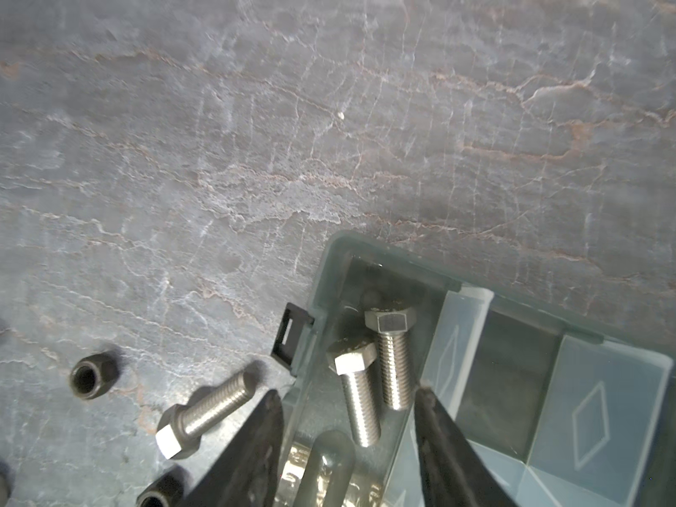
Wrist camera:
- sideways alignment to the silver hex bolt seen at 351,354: Right: 4 millimeters.
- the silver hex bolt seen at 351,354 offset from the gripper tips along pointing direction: 40 millimeters.
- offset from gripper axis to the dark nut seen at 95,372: Left: 143 millimeters, then down: 46 millimeters.
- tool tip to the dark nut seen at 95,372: 160 millimeters.
